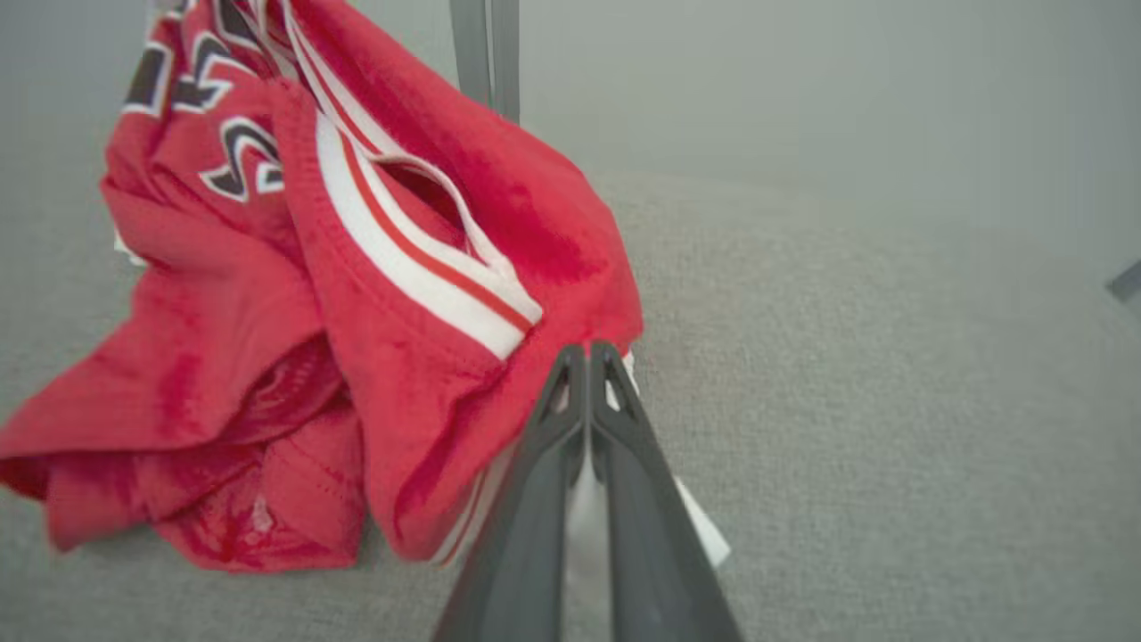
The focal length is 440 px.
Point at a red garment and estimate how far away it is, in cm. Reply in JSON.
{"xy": [310, 170], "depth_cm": 12.0}
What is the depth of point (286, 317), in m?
0.11
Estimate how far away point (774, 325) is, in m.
0.21
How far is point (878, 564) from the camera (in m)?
0.15
